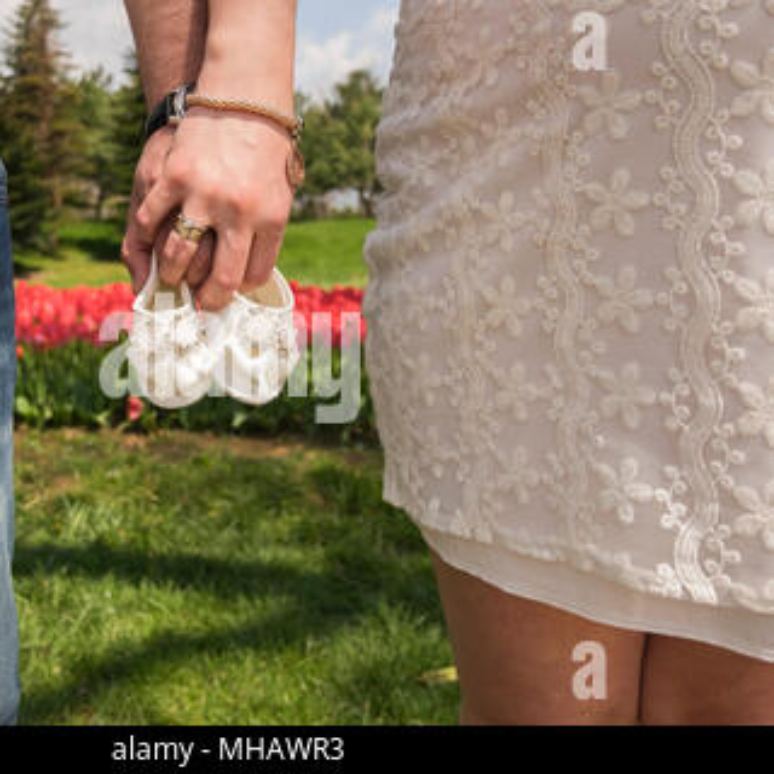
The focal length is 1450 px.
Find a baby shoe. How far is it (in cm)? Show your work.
Pixel: (168, 344)
Opposite edges: (156, 260), (180, 407)
Span in the image = √((180 − 156)² + (407 − 260)²) = 149 px
Physical span ≈ 8.1 cm
Depth = focal length × physical span / span in the image = 1450 × 8.1 / 149 = 78.8 cm
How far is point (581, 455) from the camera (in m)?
0.80
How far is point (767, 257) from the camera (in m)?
0.73
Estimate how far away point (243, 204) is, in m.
0.75
